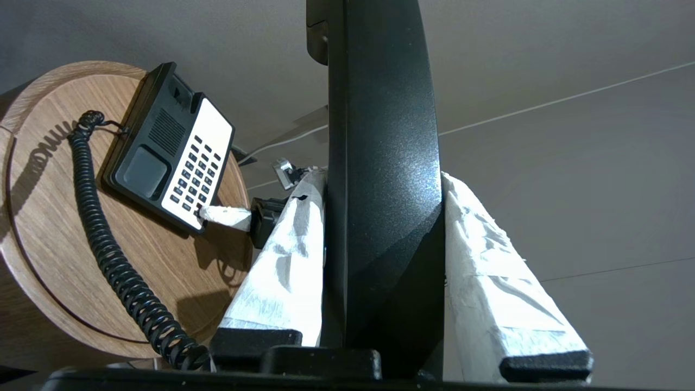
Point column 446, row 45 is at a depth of 71.5 centimetres.
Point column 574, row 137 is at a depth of 93.2 centimetres.
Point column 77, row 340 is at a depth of 34.9 centimetres.
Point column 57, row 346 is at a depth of 35.9 centimetres.
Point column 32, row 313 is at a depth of 33.3 centimetres.
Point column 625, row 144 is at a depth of 88.1 centimetres.
